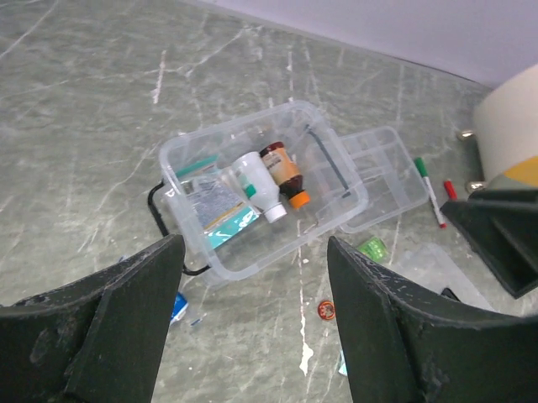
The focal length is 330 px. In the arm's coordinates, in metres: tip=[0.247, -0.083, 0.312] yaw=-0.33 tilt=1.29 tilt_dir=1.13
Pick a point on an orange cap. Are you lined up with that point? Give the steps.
Orange cap: at (301, 199)
Spot straight below the gripper: (187, 306)
Gap right in the picture ≈ 0.144 m
Gap up in the picture ≈ 0.154 m
Picture right, in the arm's axes = (cos(yaw), sin(yaw)) = (cos(-0.33), sin(-0.33)) = (0.946, -0.324)
Picture up, in the arm's axes = (-sin(yaw), cos(yaw)) = (0.324, 0.946)
Move = gap right · picture right + gap up · picture up = 0.144 · (0.946, -0.324) + 0.154 · (0.324, 0.946) = (0.186, 0.099) m
Goal = tip + move = (0.247, -0.083) + (0.186, 0.099) = (0.433, 0.016) m
Length of the move = √(0.186² + 0.099²) = 0.211 m
Lined up (within 0.02 m)? 0.211 ≥ 0.02, so no
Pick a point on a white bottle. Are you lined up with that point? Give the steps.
White bottle: at (256, 182)
Spot straight below the gripper: (187, 306)
Gap right in the picture ≈ 0.073 m
Gap up in the picture ≈ 0.164 m
Picture right, in the arm's axes = (cos(yaw), sin(yaw)) = (cos(-0.33), sin(-0.33)) = (0.946, -0.324)
Picture up, in the arm's axes = (-sin(yaw), cos(yaw)) = (0.324, 0.946)
Move = gap right · picture right + gap up · picture up = 0.073 · (0.946, -0.324) + 0.164 · (0.324, 0.946) = (0.122, 0.131) m
Goal = tip + move = (0.247, -0.083) + (0.122, 0.131) = (0.369, 0.048) m
Length of the move = √(0.122² + 0.131²) = 0.179 m
Lined up (within 0.02 m)? 0.179 ≥ 0.02, so no
